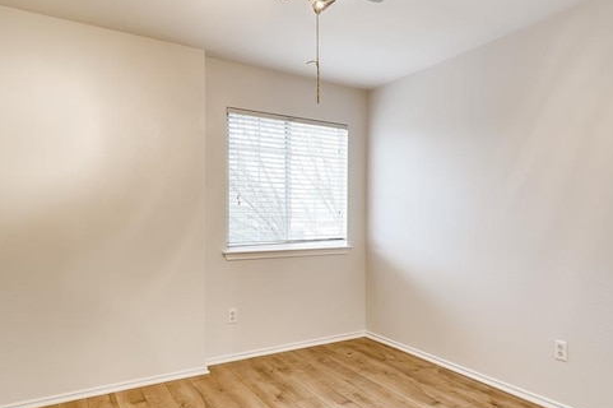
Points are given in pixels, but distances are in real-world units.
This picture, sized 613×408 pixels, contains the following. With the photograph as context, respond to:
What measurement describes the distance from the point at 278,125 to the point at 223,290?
147 cm

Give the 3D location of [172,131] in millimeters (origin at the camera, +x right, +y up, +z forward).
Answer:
(-947, 512, 3226)

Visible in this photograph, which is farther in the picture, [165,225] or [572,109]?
[165,225]

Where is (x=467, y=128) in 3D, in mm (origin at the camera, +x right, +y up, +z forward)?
(1198, 564, 3161)

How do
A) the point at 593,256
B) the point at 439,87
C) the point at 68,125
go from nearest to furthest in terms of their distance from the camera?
the point at 593,256 → the point at 68,125 → the point at 439,87

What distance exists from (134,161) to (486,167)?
2.44 meters

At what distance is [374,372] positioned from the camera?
3.21m

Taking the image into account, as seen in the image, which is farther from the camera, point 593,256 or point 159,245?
point 159,245

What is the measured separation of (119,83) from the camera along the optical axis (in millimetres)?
3054

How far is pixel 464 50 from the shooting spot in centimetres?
314

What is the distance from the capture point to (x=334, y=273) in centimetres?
407

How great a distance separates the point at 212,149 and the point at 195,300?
1163 millimetres

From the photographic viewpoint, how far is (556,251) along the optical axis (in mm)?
2510

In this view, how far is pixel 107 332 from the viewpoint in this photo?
300 cm

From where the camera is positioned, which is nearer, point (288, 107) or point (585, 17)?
point (585, 17)

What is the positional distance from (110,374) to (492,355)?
2.60 m

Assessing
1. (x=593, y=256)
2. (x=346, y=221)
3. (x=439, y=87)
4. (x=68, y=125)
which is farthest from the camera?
(x=346, y=221)

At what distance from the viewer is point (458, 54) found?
10.6 ft

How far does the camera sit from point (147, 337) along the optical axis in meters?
3.11

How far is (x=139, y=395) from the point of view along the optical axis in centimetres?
291

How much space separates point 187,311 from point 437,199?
82.7 inches

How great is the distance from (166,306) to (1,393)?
1006 millimetres

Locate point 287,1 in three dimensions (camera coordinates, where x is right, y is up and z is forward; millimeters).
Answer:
(-100, 1133, 2495)
